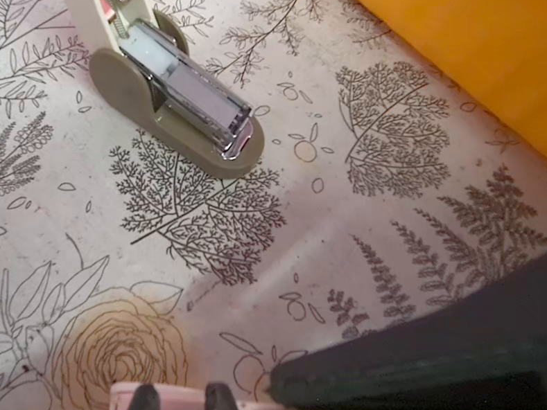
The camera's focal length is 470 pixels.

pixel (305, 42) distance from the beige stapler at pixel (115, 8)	9.7 cm
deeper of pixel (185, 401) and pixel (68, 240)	pixel (68, 240)
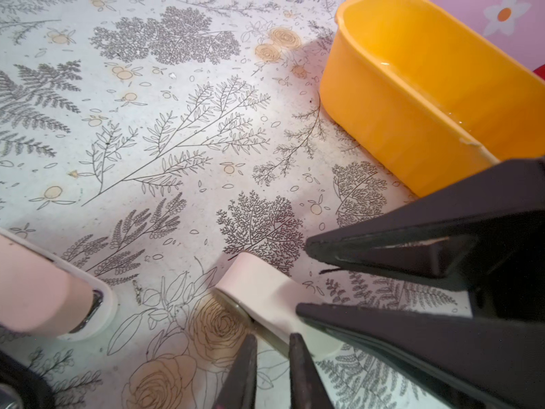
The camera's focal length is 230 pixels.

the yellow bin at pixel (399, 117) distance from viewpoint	17.0 cm
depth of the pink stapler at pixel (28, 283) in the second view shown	8.6 cm
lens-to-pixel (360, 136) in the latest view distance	20.8 cm
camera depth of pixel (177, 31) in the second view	23.7 cm
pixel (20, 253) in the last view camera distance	9.3 cm
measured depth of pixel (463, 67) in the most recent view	24.7 cm
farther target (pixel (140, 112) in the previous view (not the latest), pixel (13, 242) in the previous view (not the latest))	pixel (140, 112) in the previous view (not the latest)
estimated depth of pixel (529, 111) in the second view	23.0 cm
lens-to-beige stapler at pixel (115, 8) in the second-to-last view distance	13.8 cm
